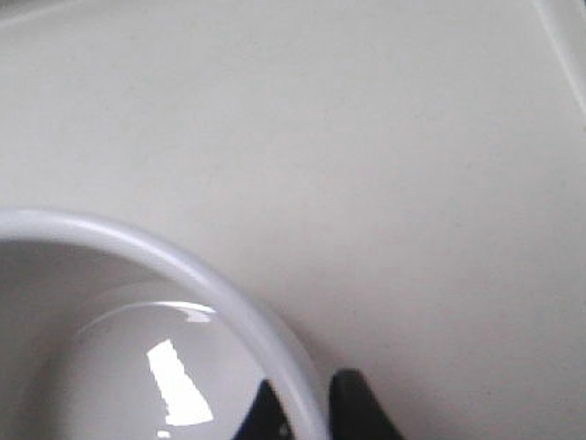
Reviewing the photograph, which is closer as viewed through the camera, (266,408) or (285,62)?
(266,408)

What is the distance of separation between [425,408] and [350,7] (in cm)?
13.0

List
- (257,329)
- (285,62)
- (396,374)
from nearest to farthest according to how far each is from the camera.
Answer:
(257,329) → (396,374) → (285,62)

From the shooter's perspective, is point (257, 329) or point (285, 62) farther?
point (285, 62)

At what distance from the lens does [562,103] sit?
22.3 cm

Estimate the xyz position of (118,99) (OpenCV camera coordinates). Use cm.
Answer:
(-5.5, -3.8, 22.3)

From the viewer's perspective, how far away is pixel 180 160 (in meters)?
0.219

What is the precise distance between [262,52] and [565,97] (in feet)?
0.324

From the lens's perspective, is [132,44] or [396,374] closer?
[396,374]

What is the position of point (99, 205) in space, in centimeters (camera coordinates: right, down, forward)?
(-6.0, -0.4, 21.6)

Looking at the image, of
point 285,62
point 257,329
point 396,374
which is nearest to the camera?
point 257,329

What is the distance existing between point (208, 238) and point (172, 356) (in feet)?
0.157

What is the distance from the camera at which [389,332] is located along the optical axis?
20.8cm

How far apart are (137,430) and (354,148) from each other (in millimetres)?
107

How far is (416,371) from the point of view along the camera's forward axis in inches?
8.10

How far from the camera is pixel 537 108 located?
0.223m

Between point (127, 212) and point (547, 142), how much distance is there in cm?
13.4

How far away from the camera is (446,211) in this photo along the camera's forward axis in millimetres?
216

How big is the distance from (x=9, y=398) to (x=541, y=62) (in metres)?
0.185

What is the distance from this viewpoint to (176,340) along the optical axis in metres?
0.177

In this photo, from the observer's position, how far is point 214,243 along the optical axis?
0.214 metres

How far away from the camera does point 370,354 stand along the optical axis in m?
0.207

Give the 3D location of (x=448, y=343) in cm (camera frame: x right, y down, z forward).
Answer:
(4.7, 3.7, 20.8)
